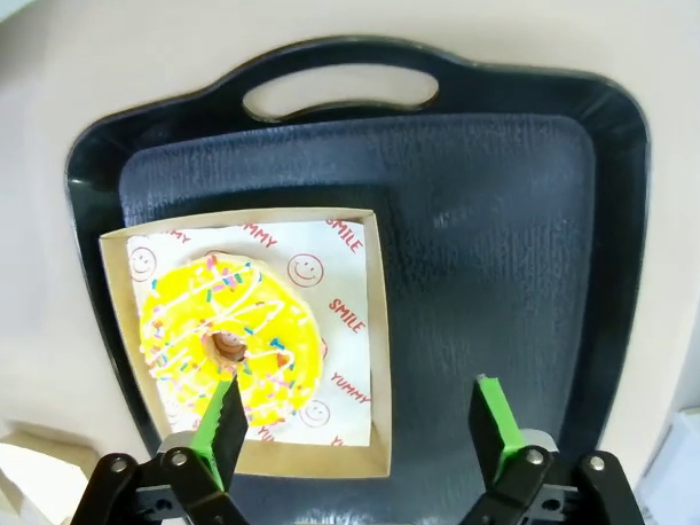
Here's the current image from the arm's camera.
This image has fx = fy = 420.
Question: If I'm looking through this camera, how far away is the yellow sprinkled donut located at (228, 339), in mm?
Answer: about 190 mm

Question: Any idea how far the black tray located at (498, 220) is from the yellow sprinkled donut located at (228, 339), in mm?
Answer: about 143 mm

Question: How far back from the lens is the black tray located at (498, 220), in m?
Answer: about 0.194 m

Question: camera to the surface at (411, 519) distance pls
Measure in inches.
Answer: about 10.5 in

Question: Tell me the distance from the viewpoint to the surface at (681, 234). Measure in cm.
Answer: about 19.2 cm

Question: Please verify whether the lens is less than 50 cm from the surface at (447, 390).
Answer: yes

